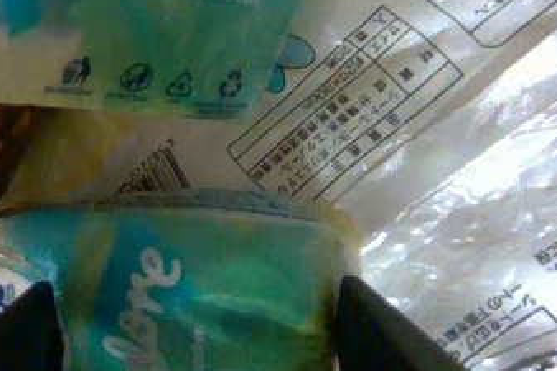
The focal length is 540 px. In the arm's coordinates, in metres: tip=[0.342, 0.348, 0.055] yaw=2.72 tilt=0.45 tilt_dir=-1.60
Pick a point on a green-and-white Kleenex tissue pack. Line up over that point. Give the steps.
Green-and-white Kleenex tissue pack: at (196, 307)
Going straight down, the gripper lands at: (197, 309)
Gap right in the picture ≈ 0.003 m
Gap up in the picture ≈ 0.006 m
Picture right, in the arm's axes = (cos(yaw), sin(yaw)) = (cos(2.72), sin(2.72)) = (-0.912, 0.409)
Picture up, in the arm's axes = (-sin(yaw), cos(yaw)) = (-0.409, -0.912)
Move = gap right · picture right + gap up · picture up = 0.003 · (-0.912, 0.409) + 0.006 · (-0.409, -0.912) = (-0.005, -0.004) m
New position = tip + move = (0.342, 0.348) + (-0.005, -0.004) = (0.337, 0.344) m
Length of the move = √((-0.005)² + (-0.004)²) = 0.006 m
Lined up already (within 0.02 m)? 0.006 < 0.02, so yes
